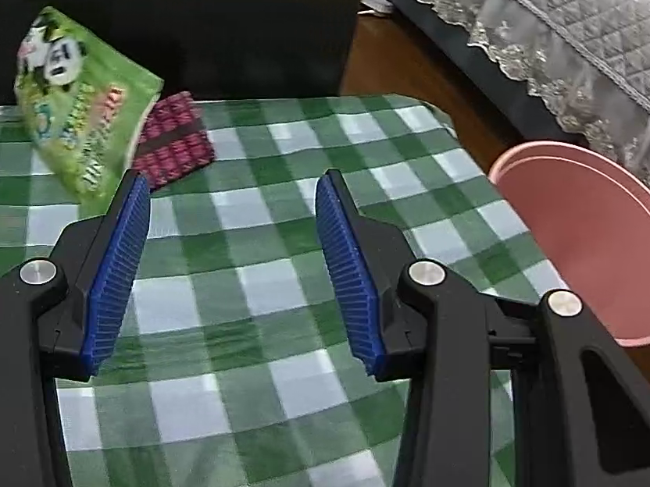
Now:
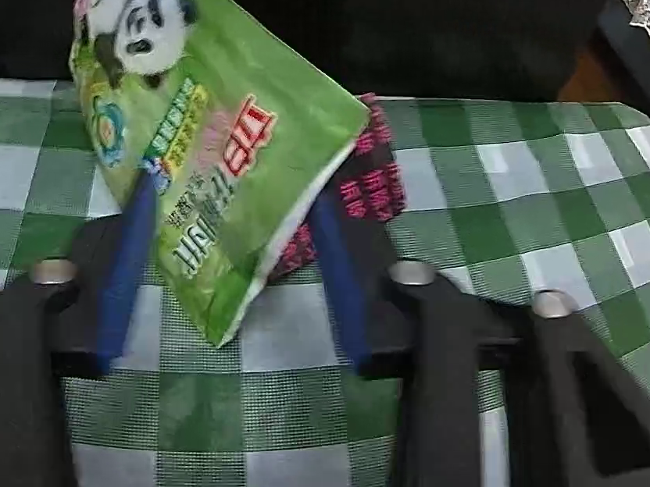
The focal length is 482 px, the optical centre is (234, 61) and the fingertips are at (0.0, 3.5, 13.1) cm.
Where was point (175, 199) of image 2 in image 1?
[81, 149]
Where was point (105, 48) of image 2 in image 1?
[39, 74]
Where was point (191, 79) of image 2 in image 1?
[85, 83]
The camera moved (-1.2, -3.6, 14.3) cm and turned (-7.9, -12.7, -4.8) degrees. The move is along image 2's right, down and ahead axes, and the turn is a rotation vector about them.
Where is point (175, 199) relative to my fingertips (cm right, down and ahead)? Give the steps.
Match in image 1: (81, 149)
Lens distortion: small
Corrected for the turn = (81, 149) rotated by (7.9, 12.7, 4.8) degrees = (190, 71)
Shift in y = 71 − 199 = -128 px
Pixels from centre = 71 − 61 = 10 px
Depth = (focal length × move down − pixels from centre × move ahead) ÷ shift = (482 × (-3.6) − 10 × 14.3) ÷ (-128) = (-1735.2 − 143) ÷ (-128) = -1878.2 ÷ (-128) = 14.7 cm
Right of the camera ≈ -1.9 cm
Down from the camera ≈ 4.4 cm
From the fingertips = (right, down, depth) − fingertips = (-1.9, 4.4, 14.7) − (0.0, 3.5, 13.1) = (-1.9, 0.9, 1.6) cm
Between the fingers? maybe
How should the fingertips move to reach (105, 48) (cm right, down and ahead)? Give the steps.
Match in image 1: (39, 74)
Lens distortion: too large to triangulate
Depth ≈ 16.5 cm
Right of the camera = (x − centre x) × depth ÷ focal length = (105 − 234) × 16.5 ÷ 482 = -4.4 cm
Down from the camera = (y − centre y) × depth ÷ focal length = (48 − 61) × 16.5 ÷ 482 = -0.4 cm
From the fingertips = (right, down, depth) − fingertips = (-4.4, -0.4, 16.5) − (0.0, 3.5, 13.1) = (-4.4, -3.9, 3.4) cm
Between the fingers? no
